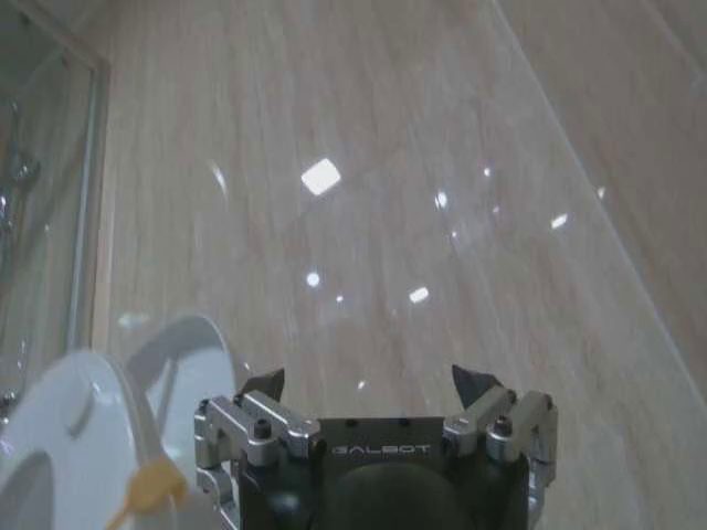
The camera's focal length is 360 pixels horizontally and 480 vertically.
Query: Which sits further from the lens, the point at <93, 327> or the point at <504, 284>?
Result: point at <93, 327>
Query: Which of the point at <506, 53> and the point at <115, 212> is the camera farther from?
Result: point at <115, 212>
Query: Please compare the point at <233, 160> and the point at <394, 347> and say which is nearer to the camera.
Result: point at <394, 347>
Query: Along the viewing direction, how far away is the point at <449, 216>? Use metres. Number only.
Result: 0.536
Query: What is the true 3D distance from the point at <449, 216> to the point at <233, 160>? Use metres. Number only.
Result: 0.520
